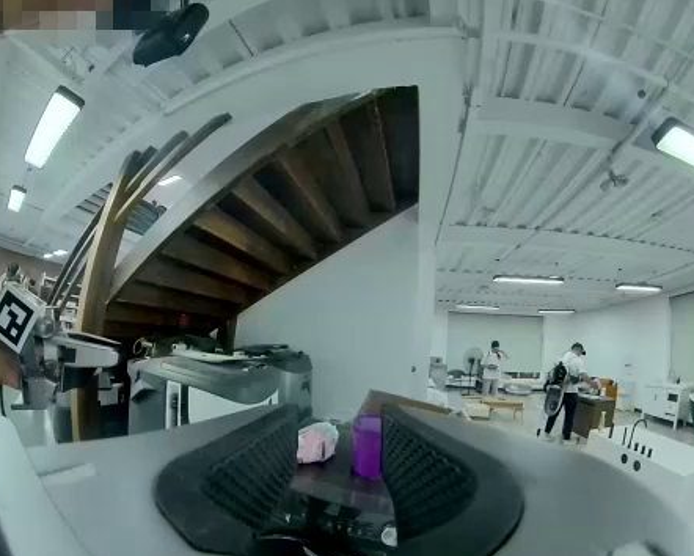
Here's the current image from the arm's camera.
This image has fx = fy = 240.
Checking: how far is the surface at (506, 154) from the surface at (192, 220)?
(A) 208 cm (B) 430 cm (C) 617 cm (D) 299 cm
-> A
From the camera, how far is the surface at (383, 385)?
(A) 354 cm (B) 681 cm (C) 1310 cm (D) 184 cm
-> D
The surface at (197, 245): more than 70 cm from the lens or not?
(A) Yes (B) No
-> A
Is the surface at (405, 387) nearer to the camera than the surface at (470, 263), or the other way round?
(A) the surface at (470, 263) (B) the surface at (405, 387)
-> B
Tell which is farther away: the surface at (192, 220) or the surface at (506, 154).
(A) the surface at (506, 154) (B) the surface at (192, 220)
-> A
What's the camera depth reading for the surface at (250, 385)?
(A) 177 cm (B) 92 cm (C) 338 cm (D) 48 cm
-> B
